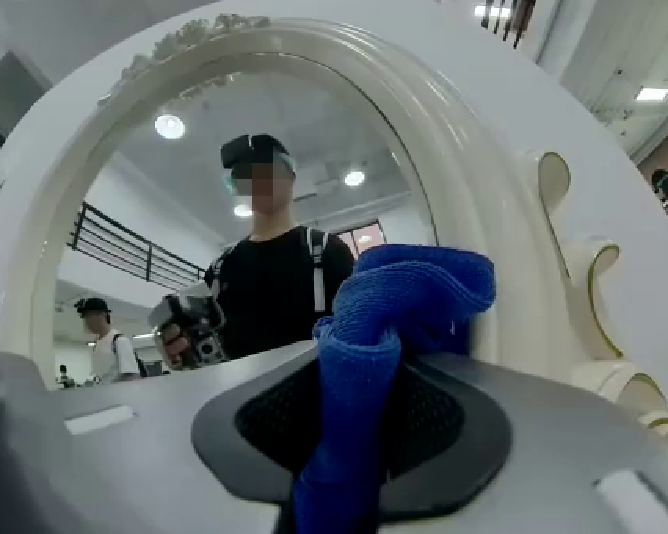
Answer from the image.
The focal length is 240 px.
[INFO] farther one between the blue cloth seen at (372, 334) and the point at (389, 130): the point at (389, 130)
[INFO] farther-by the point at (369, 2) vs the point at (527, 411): 246 millimetres
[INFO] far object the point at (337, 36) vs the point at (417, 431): the point at (337, 36)
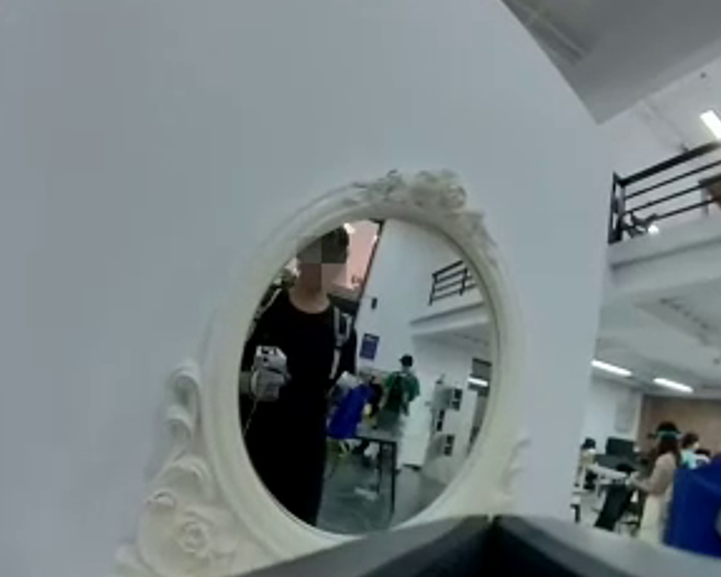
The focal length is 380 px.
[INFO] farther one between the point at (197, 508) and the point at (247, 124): the point at (247, 124)
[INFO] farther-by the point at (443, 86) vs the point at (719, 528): 652 millimetres
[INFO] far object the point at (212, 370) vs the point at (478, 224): the point at (478, 224)
